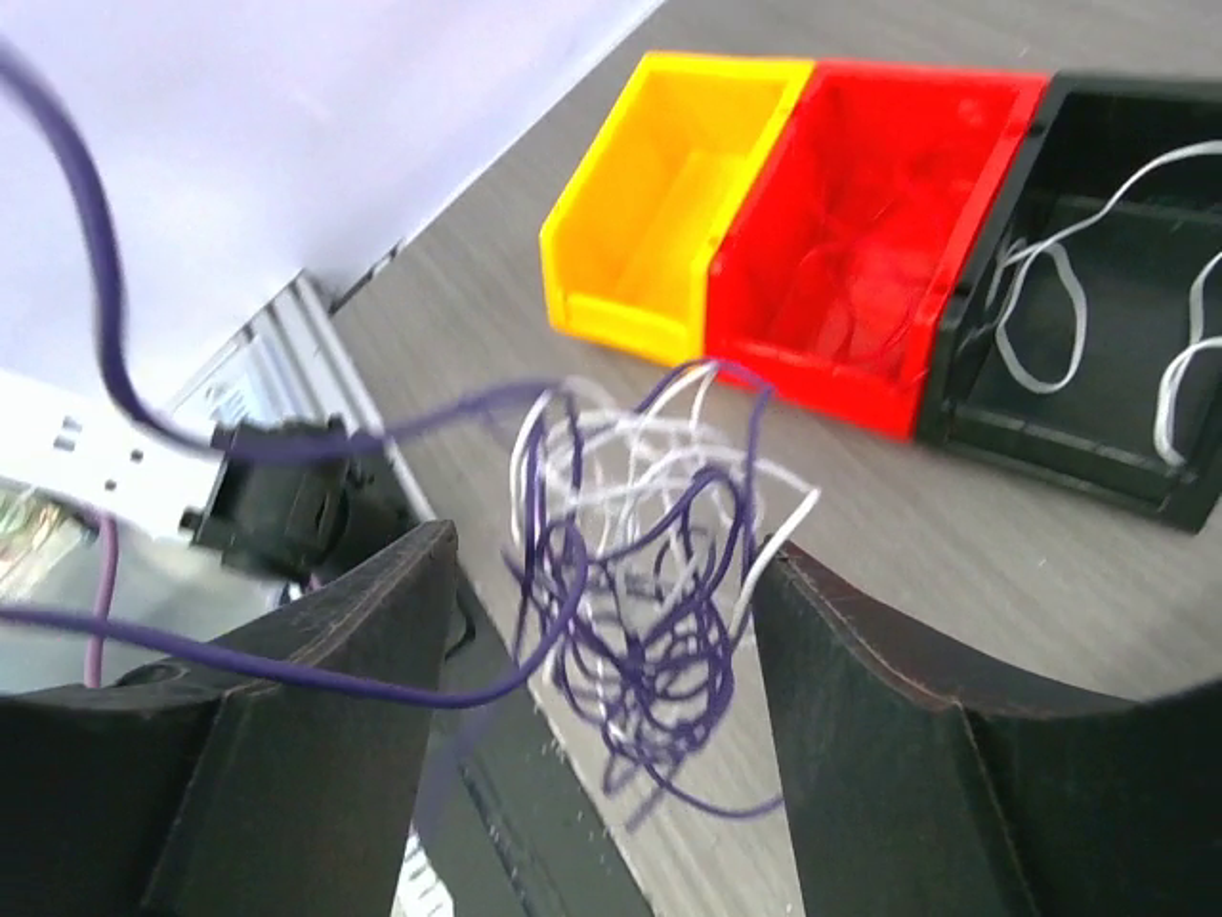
Q1. how long the yellow bin near column 631, row 239 in real life
A: 18 cm
B: 28 cm
A1. A

Q2. Figure out whether the yellow bin near column 631, row 239 or the black bin near column 1083, row 438 is nearer the camera.
A: the yellow bin
B: the black bin
A2. B

